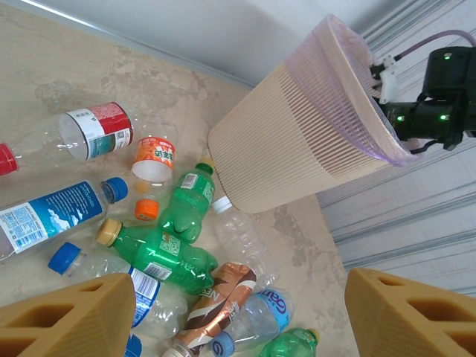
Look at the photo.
To move the view from the green bottle at pixel (181, 264) over to the blue-labelled bottle at pixel (76, 204), should the frame pan left or right?

left

With zero at the image's left edge, would a horizontal ruler reading at the green bottle at pixel (181, 264) exceed one at the blue-labelled bottle at pixel (76, 204)?

yes

If a gradient fades the image to black at its top edge, which of the blue-labelled bottle at pixel (76, 204) or the green bottle at pixel (181, 264) would be dimmed more?

the blue-labelled bottle

